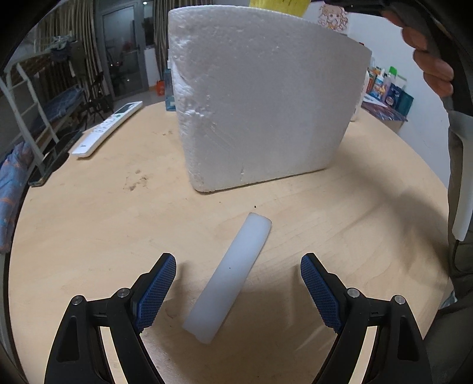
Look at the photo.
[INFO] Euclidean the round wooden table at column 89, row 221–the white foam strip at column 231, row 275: 16.2 cm
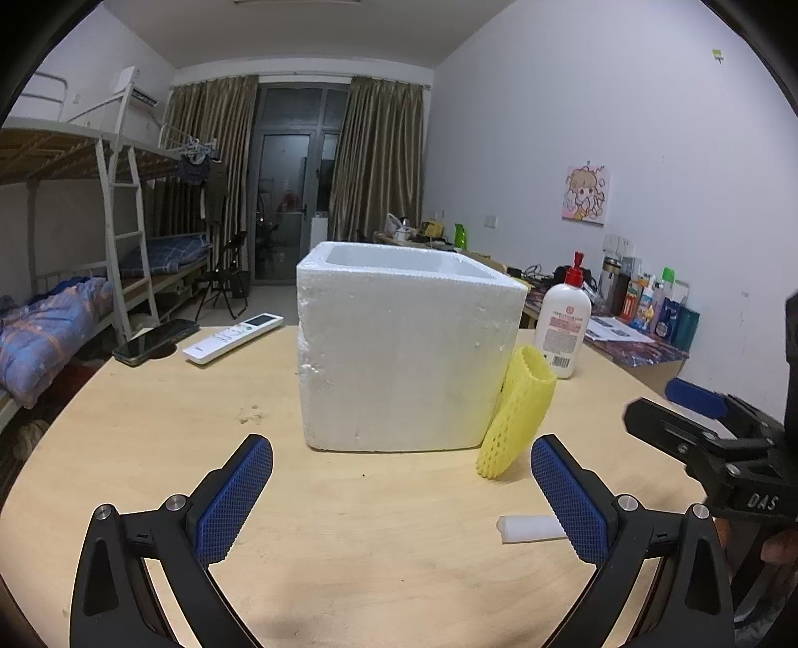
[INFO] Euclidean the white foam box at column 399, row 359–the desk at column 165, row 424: 25.4 cm
